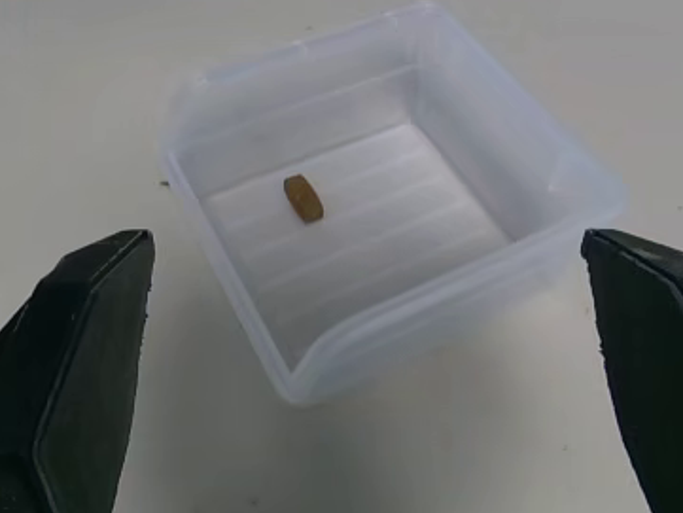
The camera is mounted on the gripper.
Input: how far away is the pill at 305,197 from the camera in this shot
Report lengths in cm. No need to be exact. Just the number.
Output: 22
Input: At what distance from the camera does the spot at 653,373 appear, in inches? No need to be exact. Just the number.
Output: 4
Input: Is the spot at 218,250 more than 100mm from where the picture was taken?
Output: Yep
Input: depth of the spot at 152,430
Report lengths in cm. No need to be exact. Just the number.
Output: 18
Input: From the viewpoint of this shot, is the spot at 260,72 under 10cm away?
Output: Nope
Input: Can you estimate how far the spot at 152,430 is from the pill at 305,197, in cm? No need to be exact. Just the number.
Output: 8
